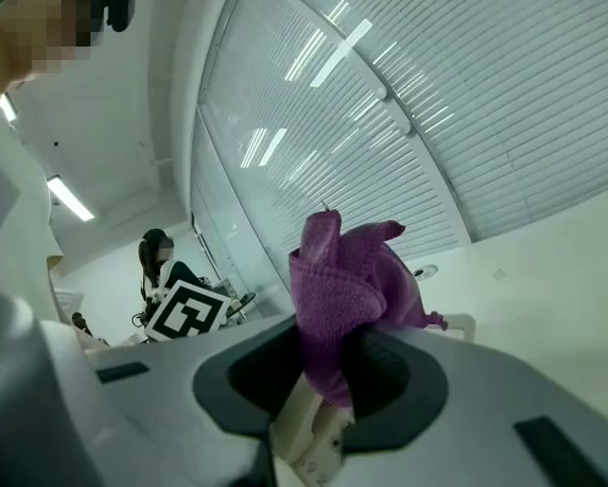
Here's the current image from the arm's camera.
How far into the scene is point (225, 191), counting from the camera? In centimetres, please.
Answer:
147.4 centimetres
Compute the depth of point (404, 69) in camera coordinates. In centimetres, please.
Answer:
30.1 centimetres
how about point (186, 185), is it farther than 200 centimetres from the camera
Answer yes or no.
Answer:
yes
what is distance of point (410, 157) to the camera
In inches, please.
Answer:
16.1 inches
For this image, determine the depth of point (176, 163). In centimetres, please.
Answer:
289.2 centimetres
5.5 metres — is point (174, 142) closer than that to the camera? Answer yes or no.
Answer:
yes
